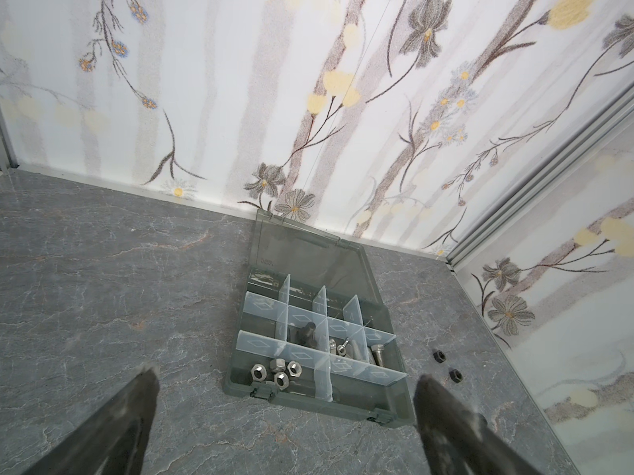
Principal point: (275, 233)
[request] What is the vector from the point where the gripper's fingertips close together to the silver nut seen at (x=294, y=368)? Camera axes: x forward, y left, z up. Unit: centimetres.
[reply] (33.6, -1.5, -15.2)
